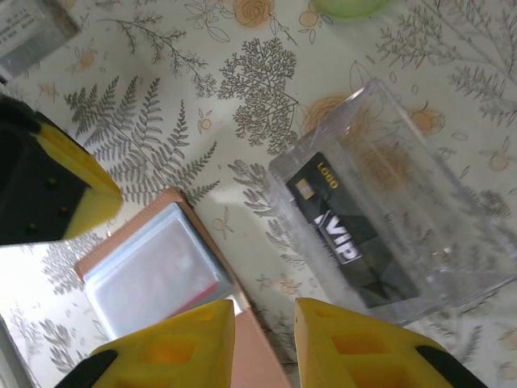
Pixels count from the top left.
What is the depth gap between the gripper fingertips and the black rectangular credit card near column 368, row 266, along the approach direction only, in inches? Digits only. 2.4
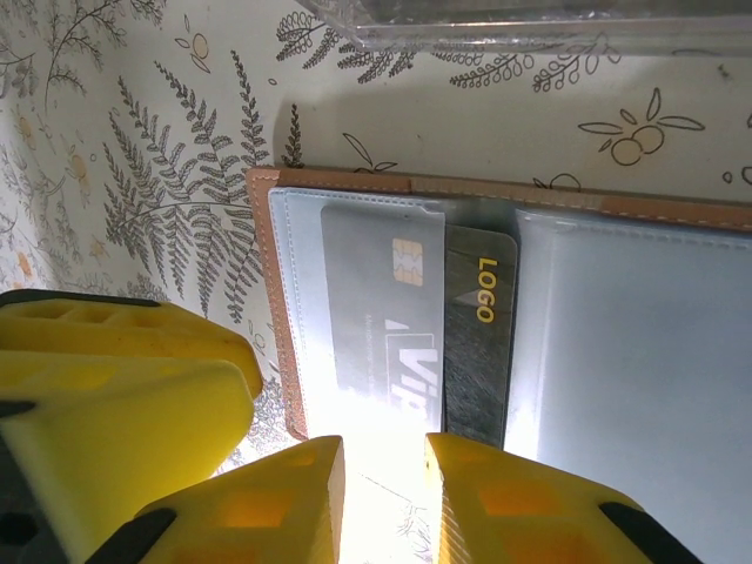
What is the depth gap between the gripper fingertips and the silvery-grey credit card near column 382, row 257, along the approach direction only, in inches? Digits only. 1.5
